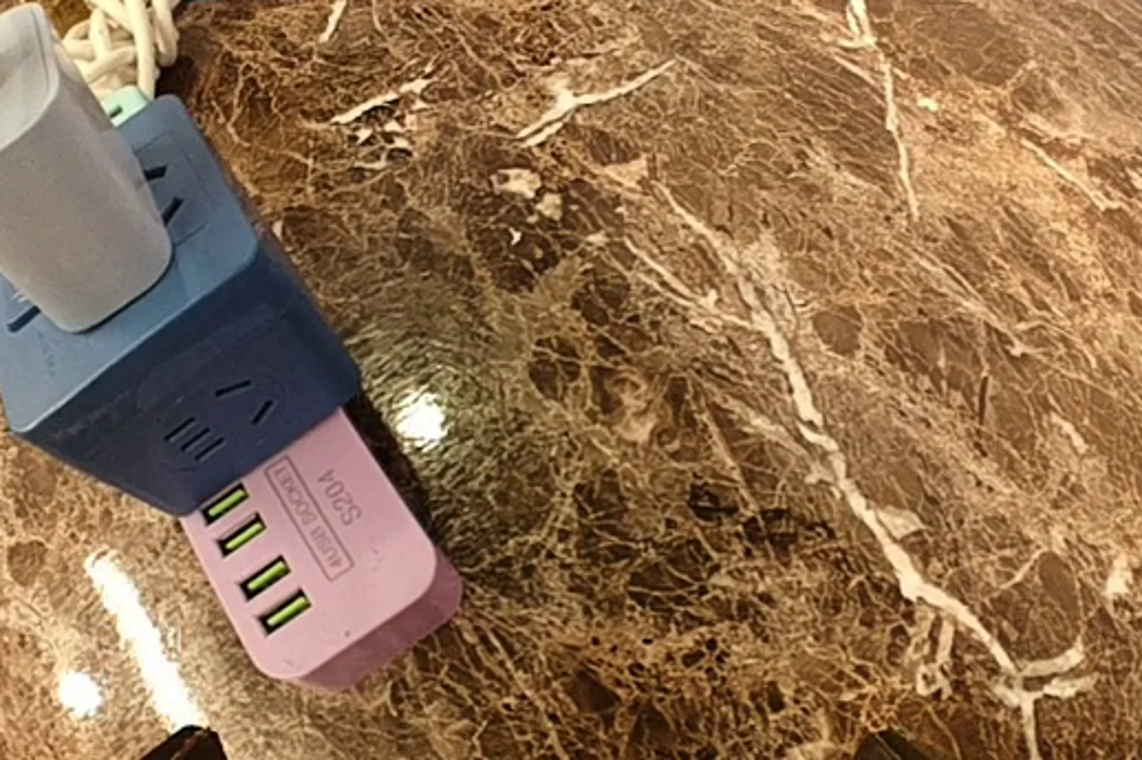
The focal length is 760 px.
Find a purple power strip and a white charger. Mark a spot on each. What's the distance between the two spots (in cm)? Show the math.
Purple power strip: pixel (329, 580), depth: about 15.8 cm
White charger: pixel (31, 172), depth: about 8.8 cm
Offset in the image plane: about 7.6 cm
Depth offset = 15.8 - 8.8 = 7.0 cm
Distance = sqrt(offset in the image plane^2 + depth offset^2) = sqrt(7.6^2 + 7.0^2) = 10.3 cm
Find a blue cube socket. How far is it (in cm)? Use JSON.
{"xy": [168, 399], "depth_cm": 13.1}
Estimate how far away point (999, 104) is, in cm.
24.7
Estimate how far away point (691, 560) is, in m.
0.184
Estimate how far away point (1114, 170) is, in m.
0.231
